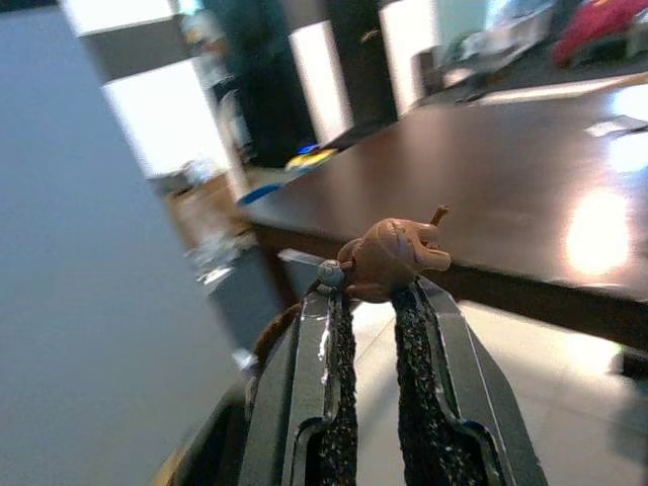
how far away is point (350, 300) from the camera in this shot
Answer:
10.4 centimetres
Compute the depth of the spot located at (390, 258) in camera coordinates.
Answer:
9.6 centimetres
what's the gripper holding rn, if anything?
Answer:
It's holding a small brown figurine at the tips of its jaws.
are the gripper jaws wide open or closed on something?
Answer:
closed on something
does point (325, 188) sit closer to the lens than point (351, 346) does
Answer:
No
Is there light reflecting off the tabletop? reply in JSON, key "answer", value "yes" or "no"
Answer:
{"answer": "yes"}
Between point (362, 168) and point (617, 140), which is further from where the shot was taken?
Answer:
Point (362, 168)
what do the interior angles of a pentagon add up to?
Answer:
540 degrees
